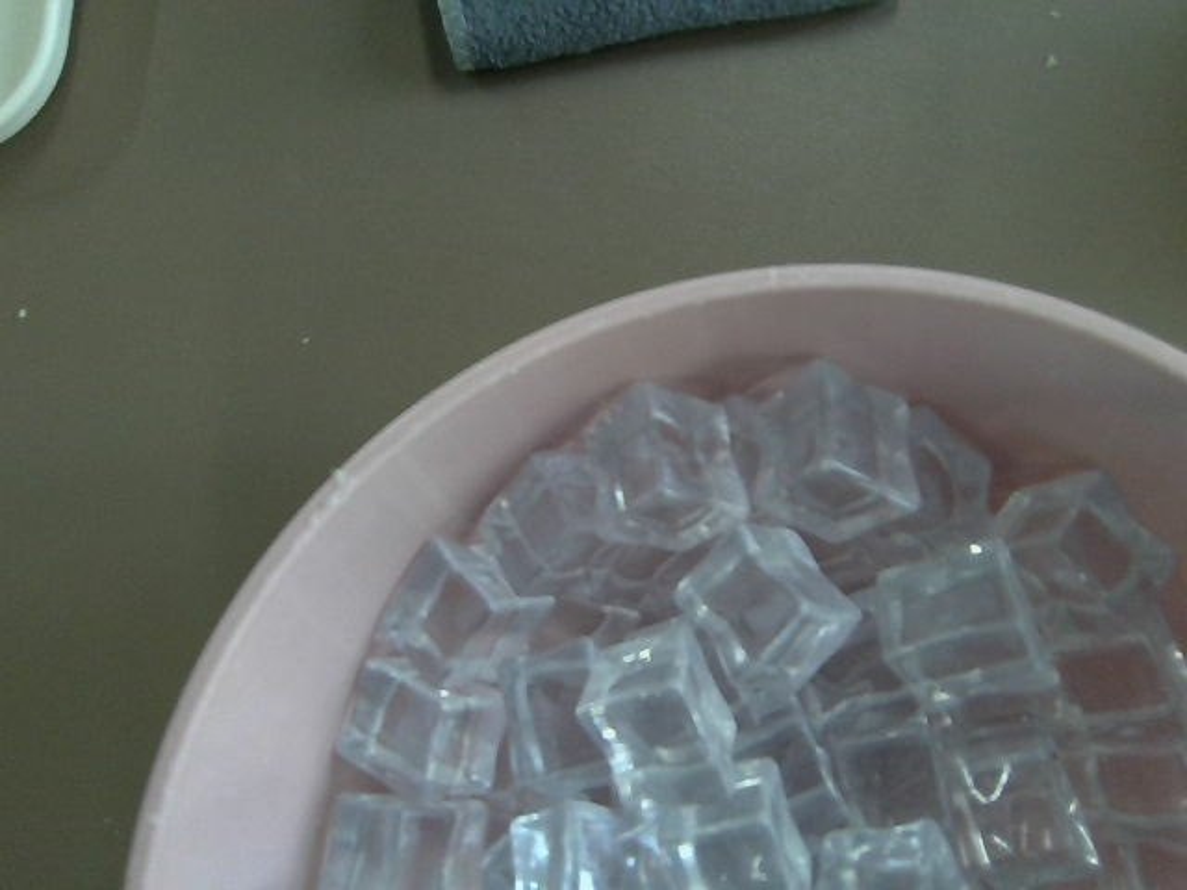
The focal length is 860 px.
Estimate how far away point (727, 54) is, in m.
0.23
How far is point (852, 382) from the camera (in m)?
0.15
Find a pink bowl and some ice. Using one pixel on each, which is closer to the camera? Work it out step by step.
Pink bowl: at (1045, 379), depth ≈ 13.4 cm
Ice: at (390, 842), depth ≈ 16.2 cm
Depths: 13.4 < 16.2
Closer: pink bowl
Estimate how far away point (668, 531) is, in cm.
15.6
